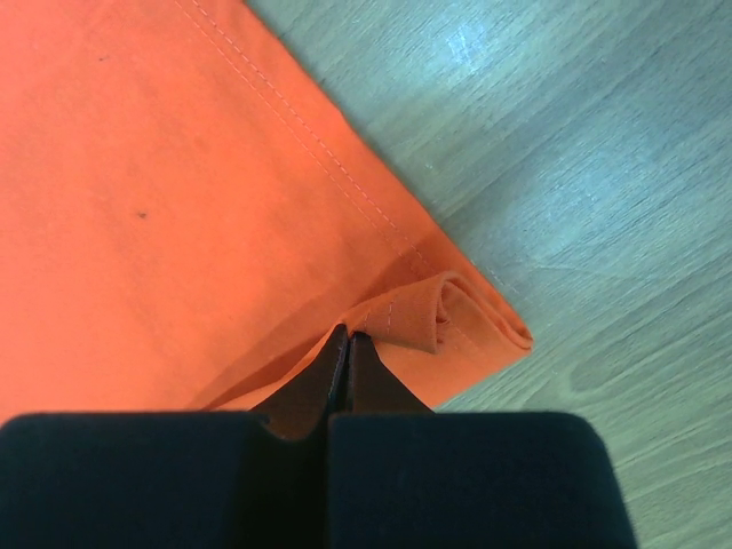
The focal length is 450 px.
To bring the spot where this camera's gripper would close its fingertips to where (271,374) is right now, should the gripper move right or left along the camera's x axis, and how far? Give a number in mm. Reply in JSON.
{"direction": "left", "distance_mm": 38}

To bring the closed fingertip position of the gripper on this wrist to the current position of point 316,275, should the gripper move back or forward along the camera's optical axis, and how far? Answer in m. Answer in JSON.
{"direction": "forward", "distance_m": 0.033}

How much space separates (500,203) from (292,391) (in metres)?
0.109

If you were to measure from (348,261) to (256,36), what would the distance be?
8.7cm

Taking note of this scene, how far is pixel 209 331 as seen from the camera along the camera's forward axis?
0.197 meters

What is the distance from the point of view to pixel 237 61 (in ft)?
0.521

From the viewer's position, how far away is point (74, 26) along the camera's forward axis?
0.531 ft

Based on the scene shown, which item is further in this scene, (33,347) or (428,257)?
(33,347)

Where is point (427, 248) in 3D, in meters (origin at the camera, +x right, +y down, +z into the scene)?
(0.022, -0.011, 0.172)

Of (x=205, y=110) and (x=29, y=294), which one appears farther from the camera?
(x=29, y=294)

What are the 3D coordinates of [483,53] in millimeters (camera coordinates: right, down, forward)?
(38, -75, 149)

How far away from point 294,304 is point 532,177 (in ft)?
0.343

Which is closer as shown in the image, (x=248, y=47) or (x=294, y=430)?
(x=294, y=430)

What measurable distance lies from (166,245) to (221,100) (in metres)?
0.064

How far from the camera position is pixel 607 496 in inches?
1.20

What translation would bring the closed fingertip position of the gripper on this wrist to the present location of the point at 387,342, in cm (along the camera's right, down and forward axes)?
(1.2, 0.2, 0.1)

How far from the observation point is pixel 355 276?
18.0 centimetres

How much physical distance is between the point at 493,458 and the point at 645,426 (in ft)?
0.638

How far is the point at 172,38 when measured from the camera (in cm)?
15.9

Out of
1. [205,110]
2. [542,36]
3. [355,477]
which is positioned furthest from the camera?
[205,110]

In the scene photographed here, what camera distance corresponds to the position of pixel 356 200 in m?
0.170

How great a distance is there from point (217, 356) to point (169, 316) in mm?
27

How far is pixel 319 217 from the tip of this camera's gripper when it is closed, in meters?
0.051

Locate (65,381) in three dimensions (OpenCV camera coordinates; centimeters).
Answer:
(-14.8, 5.1, 21.7)

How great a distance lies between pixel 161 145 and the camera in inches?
6.78

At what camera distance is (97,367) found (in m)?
0.211

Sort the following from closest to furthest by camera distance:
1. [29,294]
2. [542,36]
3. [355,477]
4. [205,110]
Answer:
[355,477]
[542,36]
[205,110]
[29,294]
